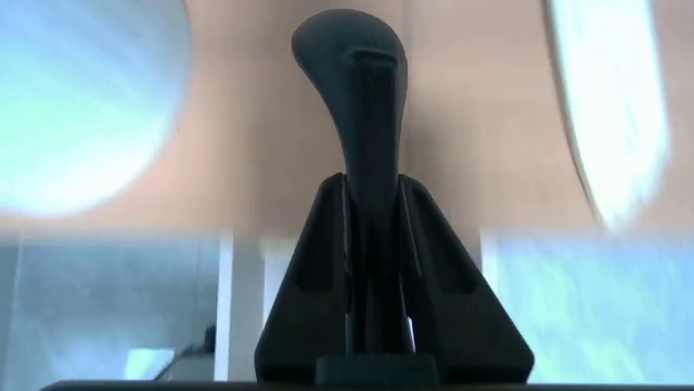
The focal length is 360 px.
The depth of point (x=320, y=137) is 19 centimeters.
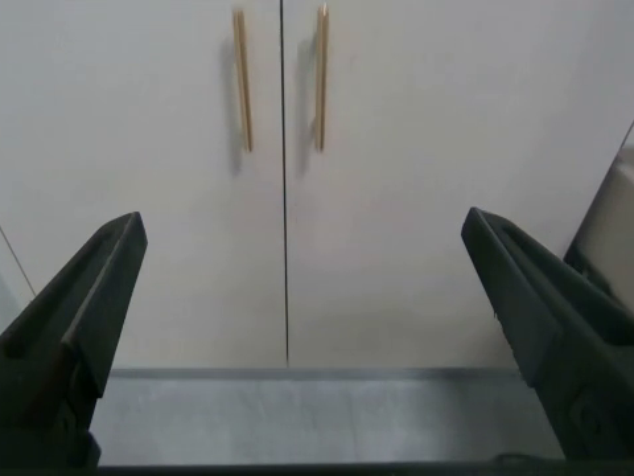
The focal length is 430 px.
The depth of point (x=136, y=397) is 81 centimeters.
